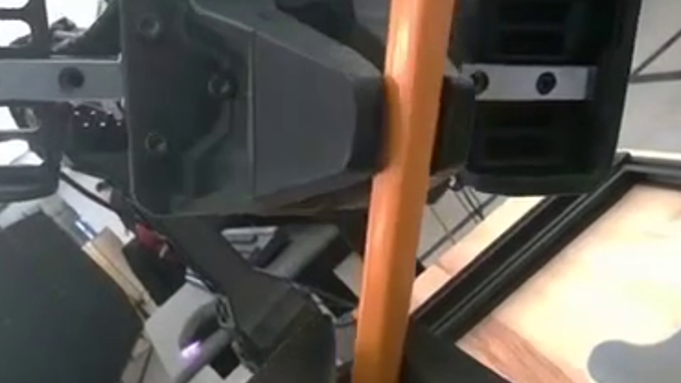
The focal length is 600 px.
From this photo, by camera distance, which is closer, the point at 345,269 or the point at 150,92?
the point at 150,92

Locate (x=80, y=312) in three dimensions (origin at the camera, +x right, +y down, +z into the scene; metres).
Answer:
(-1.892, 0.872, 4.154)

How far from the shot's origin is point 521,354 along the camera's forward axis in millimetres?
504

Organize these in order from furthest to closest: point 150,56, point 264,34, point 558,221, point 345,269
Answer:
1. point 345,269
2. point 558,221
3. point 150,56
4. point 264,34

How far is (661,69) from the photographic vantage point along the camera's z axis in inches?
120.20

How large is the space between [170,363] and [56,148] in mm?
862

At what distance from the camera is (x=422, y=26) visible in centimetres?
7.5

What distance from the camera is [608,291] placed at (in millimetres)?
498

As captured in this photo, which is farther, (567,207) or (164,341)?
(164,341)

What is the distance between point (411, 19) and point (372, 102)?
1.1cm

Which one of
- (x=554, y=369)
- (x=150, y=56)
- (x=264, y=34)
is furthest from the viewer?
(x=554, y=369)

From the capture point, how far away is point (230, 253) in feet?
1.775

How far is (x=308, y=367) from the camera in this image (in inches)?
3.19

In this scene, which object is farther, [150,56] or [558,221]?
[558,221]

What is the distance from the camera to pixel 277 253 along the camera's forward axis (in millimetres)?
1025

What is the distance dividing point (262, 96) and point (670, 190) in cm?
55.0

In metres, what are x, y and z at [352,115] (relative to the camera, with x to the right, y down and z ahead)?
(0.001, -0.010, 0.079)

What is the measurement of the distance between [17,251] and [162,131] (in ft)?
14.953

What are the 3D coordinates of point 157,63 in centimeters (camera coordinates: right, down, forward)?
(-3.9, -2.7, 12.5)

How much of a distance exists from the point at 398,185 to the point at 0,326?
4.221 metres

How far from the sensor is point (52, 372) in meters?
3.697

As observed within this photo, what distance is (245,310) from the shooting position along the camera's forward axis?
0.533 meters

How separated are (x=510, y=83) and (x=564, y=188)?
0.035 metres
